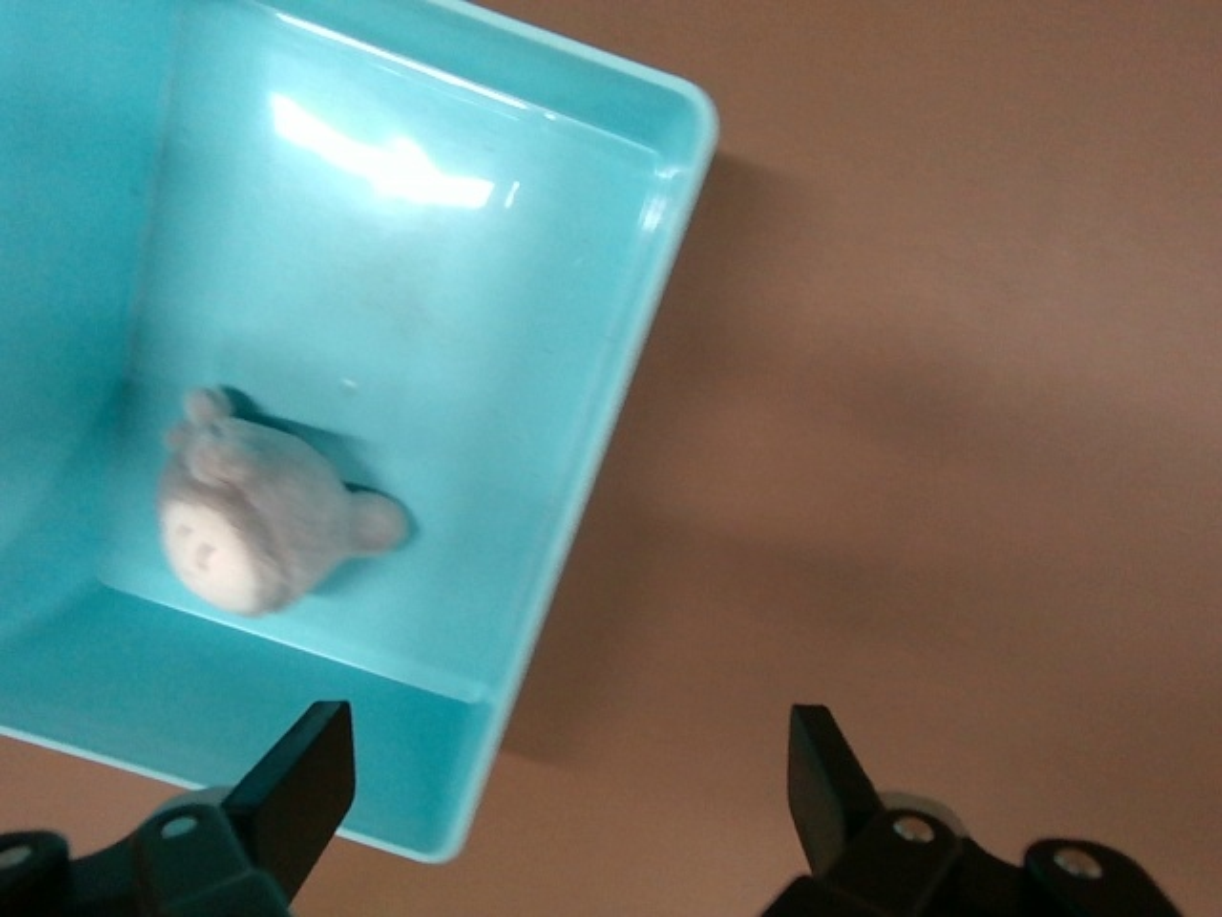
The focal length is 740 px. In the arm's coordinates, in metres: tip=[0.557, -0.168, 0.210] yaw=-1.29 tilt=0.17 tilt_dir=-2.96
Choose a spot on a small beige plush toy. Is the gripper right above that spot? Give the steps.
Small beige plush toy: at (260, 520)
Spot straight below the gripper: (603, 481)
Error right in the image ≈ -0.140 m
Error up in the image ≈ 0.005 m (measured in the arm's xy plane; from this camera angle, the point appears below the landing spot)
Image right, in the arm's axes = (cos(yaw), sin(yaw)) = (cos(-1.29), sin(-1.29)) = (0.277, -0.961)
Image up, in the arm's axes = (-sin(yaw), cos(yaw)) = (0.961, 0.277)
Move = error right × image right + error up × image up = -0.140 × (0.277, -0.961) + 0.005 × (0.961, 0.277) = (-0.034, 0.136) m
Target = tip + move = (0.557, -0.168) + (-0.034, 0.136) = (0.523, -0.032) m
Distance to move = √((-0.034)² + 0.136²) = 0.140 m
Lined up (within 0.02 m)? 0.140 ≥ 0.02, so no
